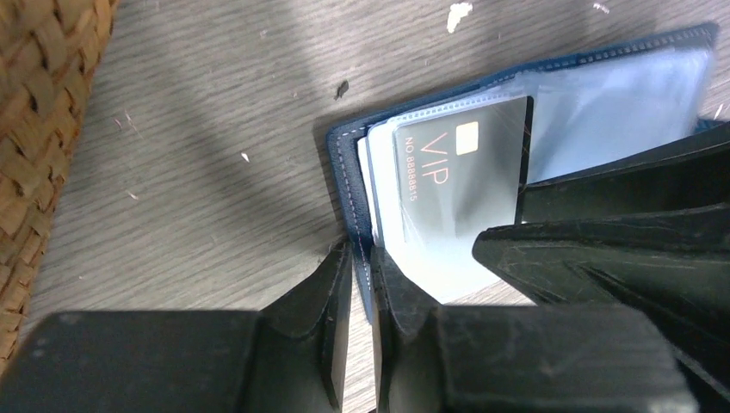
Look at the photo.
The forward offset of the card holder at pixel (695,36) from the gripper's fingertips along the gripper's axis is 7.0 centimetres.
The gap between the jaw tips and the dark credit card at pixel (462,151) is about 5.7 centimetres.
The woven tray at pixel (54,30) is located 11.4 centimetres from the end effector's fingertips.
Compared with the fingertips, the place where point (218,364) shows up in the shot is lower.
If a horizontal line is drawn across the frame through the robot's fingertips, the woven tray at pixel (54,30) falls above it.
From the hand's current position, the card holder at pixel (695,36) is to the right.
